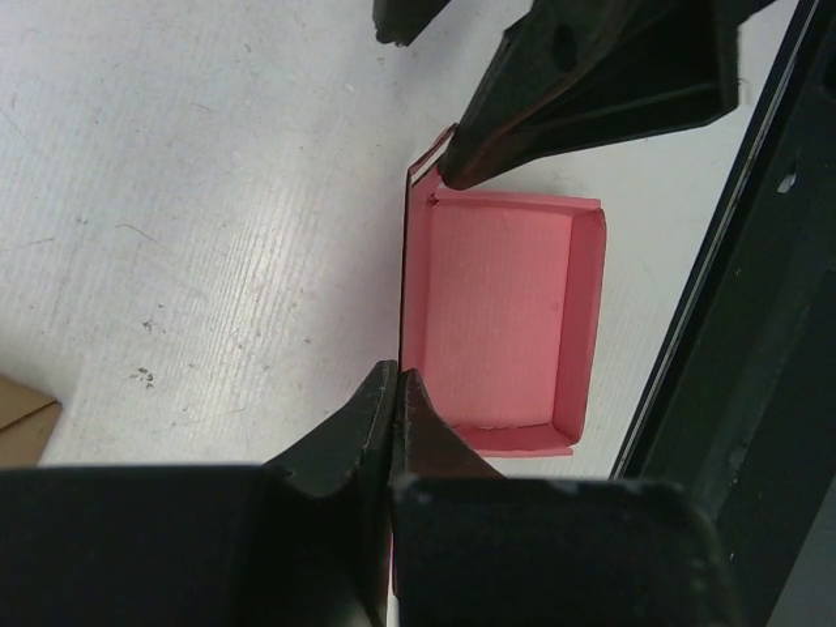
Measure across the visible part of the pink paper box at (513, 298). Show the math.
Real span ≈ 10.2 cm
Edges: (403, 289), (598, 305)
Span in pixels = √((598 - 403)² + (305 - 289)²) = 196 px
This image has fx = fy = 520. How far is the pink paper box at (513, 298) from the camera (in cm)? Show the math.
Depth = focal length · real span / span in pixels = 520 · 10.2 / 196 = 27.1 cm
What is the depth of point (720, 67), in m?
0.115
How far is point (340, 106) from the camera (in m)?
0.255
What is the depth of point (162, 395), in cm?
25.9
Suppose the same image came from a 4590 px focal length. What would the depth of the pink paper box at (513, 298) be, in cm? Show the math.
Depth = focal length · real span / span in pixels = 4590 · 10.2 / 196 = 238.9 cm
